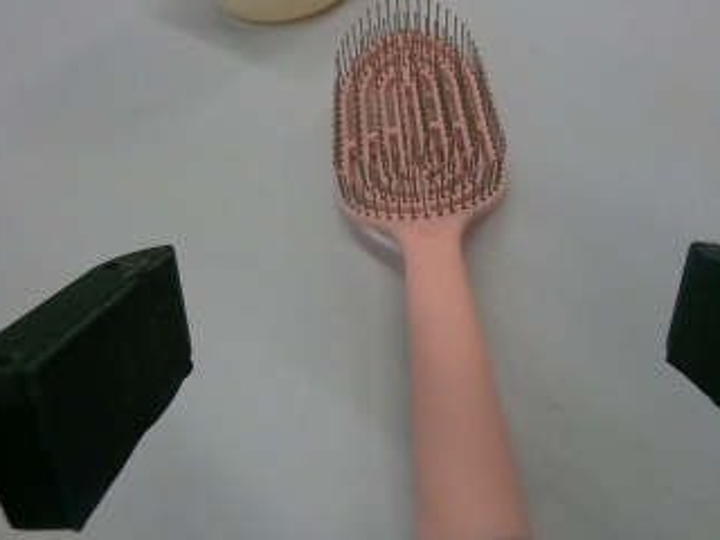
> Tell me: the handle @ (457, 381) or the point at (282, 392), which is nearer the camera?
The handle @ (457, 381).
> Please report the distance between the lens and the point at (518, 255). (Unit: cm) No need to be exact.
Roughly 19 cm.
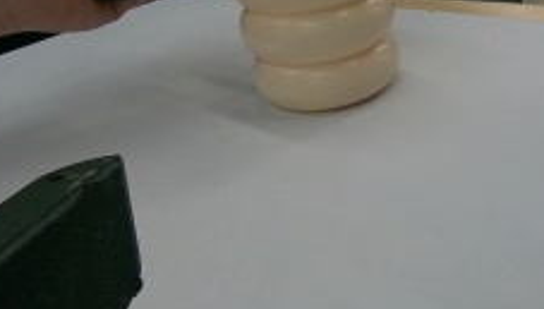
> Tell me: the holder @ (317, 13) or the point at (8, 159), which is nearer the camera?
The holder @ (317, 13).
> Please report the distance between the lens and the point at (219, 204). (Unit: cm) No need to be exact.
Roughly 28 cm.
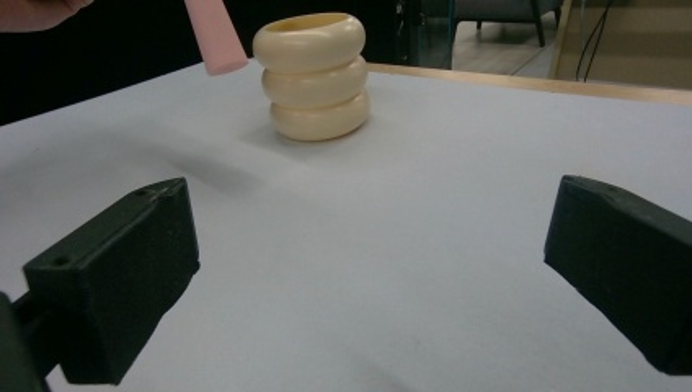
> Tell me: the holder @ (315, 77) or the point at (253, 237), which is nearer the camera?
The point at (253, 237).
> Please report the distance between the lens and the point at (441, 332). (Unit: cm) No need to be exact.
Roughly 16 cm.
